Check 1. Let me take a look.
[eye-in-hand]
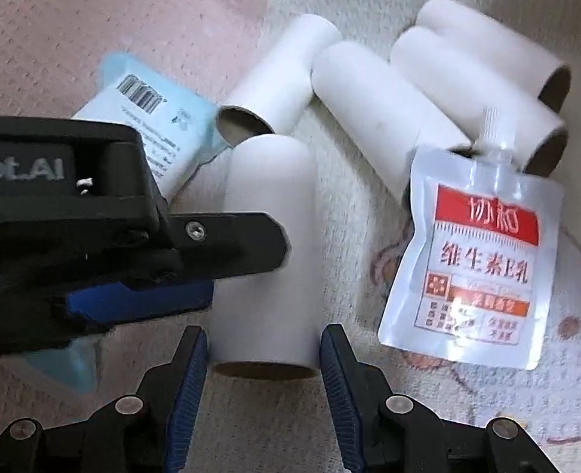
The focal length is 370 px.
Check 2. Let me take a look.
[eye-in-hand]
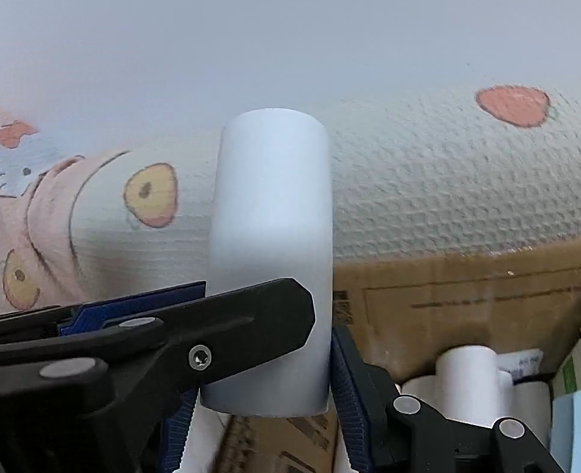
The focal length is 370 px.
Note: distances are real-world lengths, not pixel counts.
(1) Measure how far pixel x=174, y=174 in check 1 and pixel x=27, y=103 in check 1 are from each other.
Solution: 115mm
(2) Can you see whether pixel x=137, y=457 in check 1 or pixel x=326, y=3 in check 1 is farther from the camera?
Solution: pixel x=326, y=3 in check 1
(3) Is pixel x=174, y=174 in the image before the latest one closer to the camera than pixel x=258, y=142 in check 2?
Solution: no
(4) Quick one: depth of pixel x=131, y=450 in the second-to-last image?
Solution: 62mm
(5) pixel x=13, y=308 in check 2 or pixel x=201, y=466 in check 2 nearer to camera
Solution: pixel x=201, y=466 in check 2
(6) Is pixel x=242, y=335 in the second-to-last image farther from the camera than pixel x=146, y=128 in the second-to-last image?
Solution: no
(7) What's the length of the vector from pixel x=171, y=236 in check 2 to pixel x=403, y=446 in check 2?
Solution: 255mm
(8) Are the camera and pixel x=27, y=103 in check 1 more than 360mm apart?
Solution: no
